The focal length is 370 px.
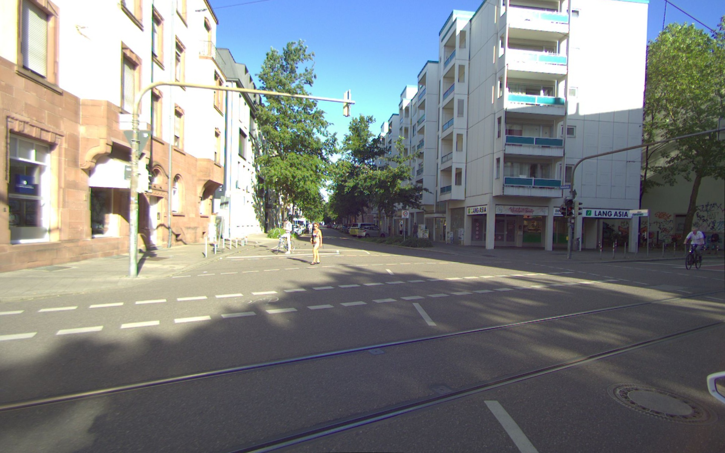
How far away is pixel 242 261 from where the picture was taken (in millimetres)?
14256

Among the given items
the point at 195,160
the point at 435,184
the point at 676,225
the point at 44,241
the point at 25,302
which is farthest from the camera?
the point at 676,225

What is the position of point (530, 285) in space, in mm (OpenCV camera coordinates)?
(4118, 1354, 9284)

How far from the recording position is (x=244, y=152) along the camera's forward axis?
37.9 metres

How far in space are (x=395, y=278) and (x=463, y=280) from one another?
1848 mm

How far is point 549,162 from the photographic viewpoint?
27.5m

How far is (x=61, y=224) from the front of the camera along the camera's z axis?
11.6 metres

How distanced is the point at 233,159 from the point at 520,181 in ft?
79.2

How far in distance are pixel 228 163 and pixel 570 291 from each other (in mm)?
30278

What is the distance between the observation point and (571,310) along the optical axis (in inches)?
270

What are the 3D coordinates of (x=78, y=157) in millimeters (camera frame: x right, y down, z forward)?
(-9439, -2270, 12238)

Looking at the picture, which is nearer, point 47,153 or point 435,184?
point 47,153

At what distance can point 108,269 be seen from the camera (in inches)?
420

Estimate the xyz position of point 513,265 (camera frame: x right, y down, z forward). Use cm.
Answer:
(571, 134, 1435)

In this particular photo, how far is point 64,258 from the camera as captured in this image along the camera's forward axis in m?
11.8

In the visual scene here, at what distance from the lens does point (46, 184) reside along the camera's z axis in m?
11.4

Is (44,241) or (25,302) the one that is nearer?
(25,302)

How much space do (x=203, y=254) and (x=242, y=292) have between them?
9.55m

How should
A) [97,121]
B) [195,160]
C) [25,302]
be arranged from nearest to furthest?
[25,302], [97,121], [195,160]

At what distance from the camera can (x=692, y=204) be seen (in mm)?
37185

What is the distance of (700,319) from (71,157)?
660 inches

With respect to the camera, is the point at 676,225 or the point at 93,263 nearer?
the point at 93,263

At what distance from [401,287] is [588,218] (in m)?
30.7
